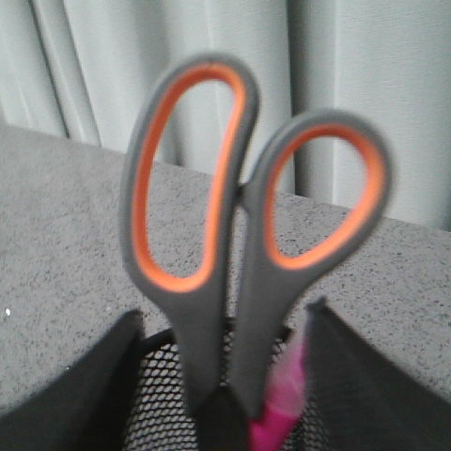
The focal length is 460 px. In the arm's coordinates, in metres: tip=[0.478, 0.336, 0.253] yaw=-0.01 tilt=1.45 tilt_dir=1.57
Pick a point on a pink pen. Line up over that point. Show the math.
Pink pen: pixel (284, 394)
Going straight down, the gripper lands at: (230, 340)
Gap right in the image ≈ 0.013 m
Gap up in the image ≈ 0.016 m, after correcting for the viewing angle (in raw pixels, the point is below the landing spot)
Image right, in the arm's axes = (cos(yaw), sin(yaw)) = (cos(-0.01), sin(-0.01)) = (1.000, -0.010)
Image up, in the arm's axes = (-sin(yaw), cos(yaw)) = (0.010, 1.000)
Move = gap right · image right + gap up · image up = 0.013 · (1.000, -0.010) + 0.016 · (0.010, 1.000) = (0.013, 0.016) m
Target = tip + move = (0.478, 0.336) + (0.013, 0.016) = (0.491, 0.352) m
Length of the move = √(0.013² + 0.016²) = 0.021 m
Lined up before moving (within 0.02 m)? 0.021 ≥ 0.02, so no
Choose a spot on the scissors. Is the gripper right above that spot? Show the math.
Scissors: pixel (275, 277)
Going straight down, the gripper lands at: (230, 340)
Gap right in the image ≈ 0.013 m
Gap up in the image ≈ -0.004 m
Image right, in the arm's axes = (cos(yaw), sin(yaw)) = (cos(-0.01), sin(-0.01)) = (1.000, -0.010)
Image up, in the arm's axes = (-sin(yaw), cos(yaw)) = (0.010, 1.000)
Move = gap right · image right + gap up · image up = 0.013 · (1.000, -0.010) + (-0.004) · (0.010, 1.000) = (0.013, -0.004) m
Target = tip + move = (0.478, 0.336) + (0.013, -0.004) = (0.491, 0.332) m
Length of the move = √(0.013² + (-0.004)²) = 0.014 m
Lined up (within 0.02 m)? 0.014 < 0.02, so yes
